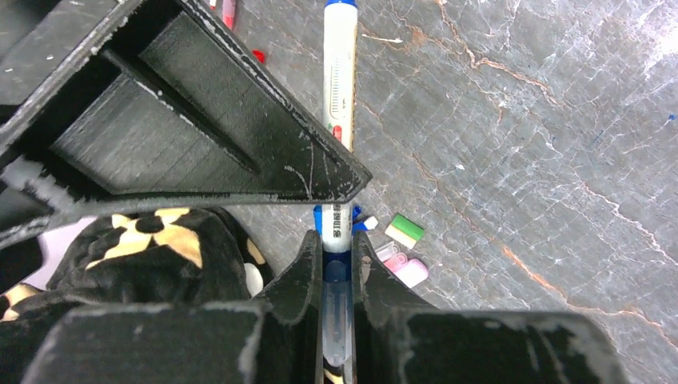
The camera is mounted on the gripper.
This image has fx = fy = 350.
depth from camera for pixel <297, 111>
[centimetres] Answer in JSON.
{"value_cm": 10.1}

how far away is the pen at <339, 79> from pixel <545, 154>
[centimetres] Answer in JSON.
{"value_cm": 20.0}

Tell me the distance from the viewpoint to pixel <183, 297>. [centimetres] Answer in JSON.
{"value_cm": 38.4}

Which is closer: the pen at <339, 79>, pixel <548, 143>? Answer in JSON.
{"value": "pen at <339, 79>"}

Check whether pixel <609, 98> lies at a greater depth than pixel <25, 26>. Answer in JSON.
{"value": true}

how far pixel <297, 111> from pixel <609, 98>
[centimetres] Answer in JSON.
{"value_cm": 21.4}

Which one is more in the foreground, pixel <545, 154> or pixel <204, 192>? Answer in JSON.
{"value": "pixel <204, 192>"}

